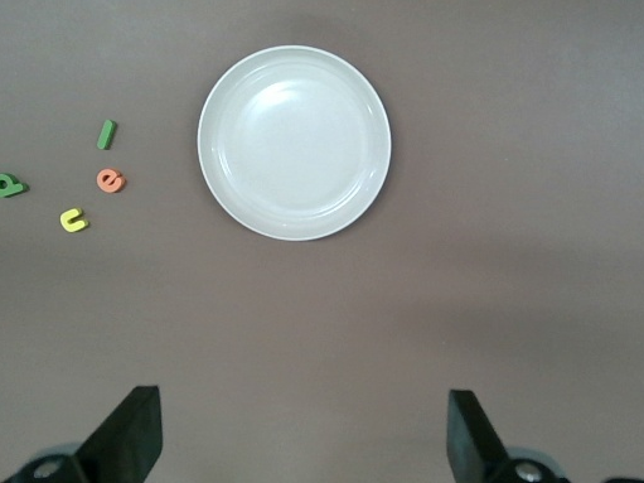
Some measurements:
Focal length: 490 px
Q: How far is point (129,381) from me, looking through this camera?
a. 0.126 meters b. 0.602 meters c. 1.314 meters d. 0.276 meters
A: b.
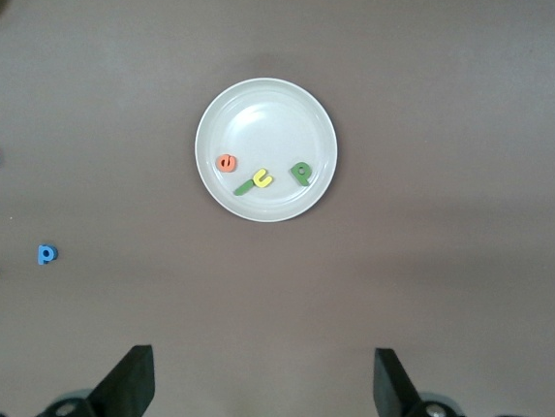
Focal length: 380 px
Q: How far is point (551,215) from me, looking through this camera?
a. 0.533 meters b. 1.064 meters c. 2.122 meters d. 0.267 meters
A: a.
